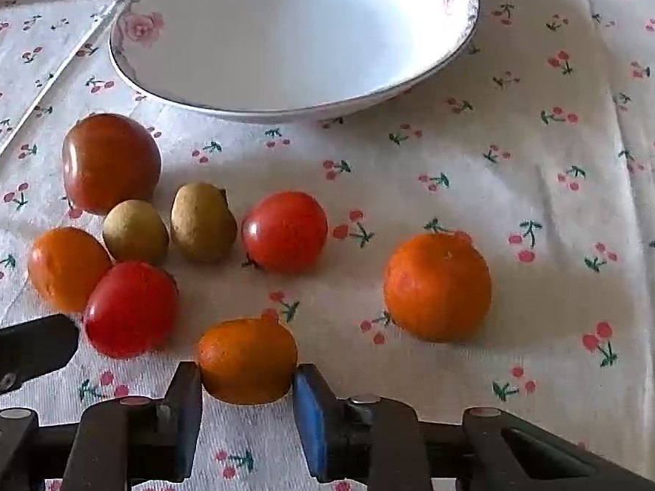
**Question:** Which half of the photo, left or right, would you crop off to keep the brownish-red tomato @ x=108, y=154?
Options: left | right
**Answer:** right

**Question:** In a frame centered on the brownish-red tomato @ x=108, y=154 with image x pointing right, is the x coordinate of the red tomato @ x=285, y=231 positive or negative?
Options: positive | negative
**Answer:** positive

